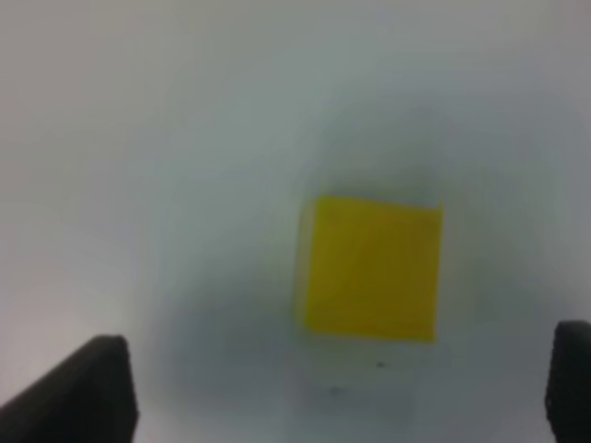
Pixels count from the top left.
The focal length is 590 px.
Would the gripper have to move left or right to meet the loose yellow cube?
Right

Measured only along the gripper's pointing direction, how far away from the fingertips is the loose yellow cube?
Around 49 millimetres

